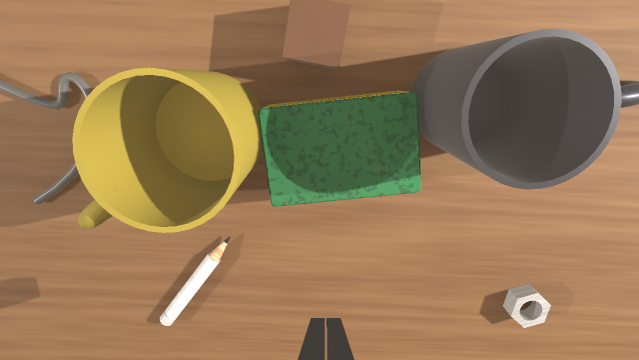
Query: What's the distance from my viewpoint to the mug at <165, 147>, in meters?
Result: 0.263 meters
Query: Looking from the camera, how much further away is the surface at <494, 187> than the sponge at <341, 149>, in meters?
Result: 0.046 meters
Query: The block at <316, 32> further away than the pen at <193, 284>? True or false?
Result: False
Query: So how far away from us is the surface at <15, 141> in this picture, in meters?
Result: 0.266 meters
